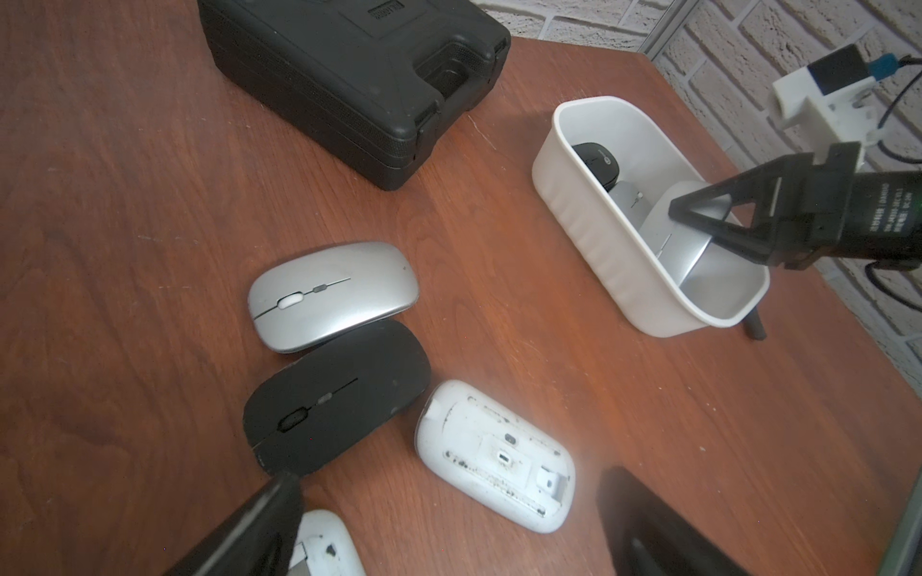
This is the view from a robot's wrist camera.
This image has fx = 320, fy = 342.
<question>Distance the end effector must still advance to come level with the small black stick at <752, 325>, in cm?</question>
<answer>It's 26 cm.</answer>
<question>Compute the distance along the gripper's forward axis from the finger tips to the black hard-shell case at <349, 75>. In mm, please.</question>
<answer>Close to 220 mm.</answer>
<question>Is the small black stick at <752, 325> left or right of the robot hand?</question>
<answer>My answer: right.</answer>
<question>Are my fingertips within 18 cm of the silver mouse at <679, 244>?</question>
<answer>Nope.</answer>
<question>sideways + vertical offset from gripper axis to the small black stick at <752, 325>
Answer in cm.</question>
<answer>To line the gripper up with the small black stick at <752, 325> in its own frame, it should move 35 cm to the right and 11 cm down.</answer>
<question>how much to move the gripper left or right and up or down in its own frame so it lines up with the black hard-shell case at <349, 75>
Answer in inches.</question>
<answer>It's 3 in to the left and 5 in up.</answer>
